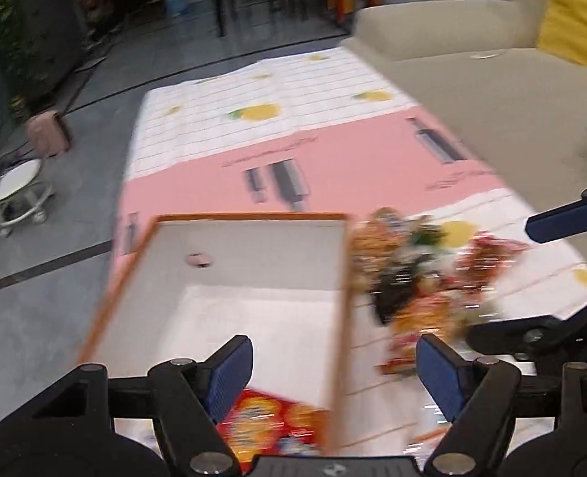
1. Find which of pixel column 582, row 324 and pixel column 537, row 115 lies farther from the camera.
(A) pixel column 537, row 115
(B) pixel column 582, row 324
A
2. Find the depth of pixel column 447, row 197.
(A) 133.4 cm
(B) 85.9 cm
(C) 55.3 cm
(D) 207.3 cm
C
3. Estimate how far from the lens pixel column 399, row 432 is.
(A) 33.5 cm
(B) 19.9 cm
A
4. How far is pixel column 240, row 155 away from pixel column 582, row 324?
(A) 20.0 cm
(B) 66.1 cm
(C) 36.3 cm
B
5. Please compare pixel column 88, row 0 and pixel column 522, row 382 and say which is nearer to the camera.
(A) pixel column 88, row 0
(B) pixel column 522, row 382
B
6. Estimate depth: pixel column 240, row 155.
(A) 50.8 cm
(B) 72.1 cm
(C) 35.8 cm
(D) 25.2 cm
B
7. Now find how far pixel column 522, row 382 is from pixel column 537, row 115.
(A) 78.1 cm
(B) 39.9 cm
A
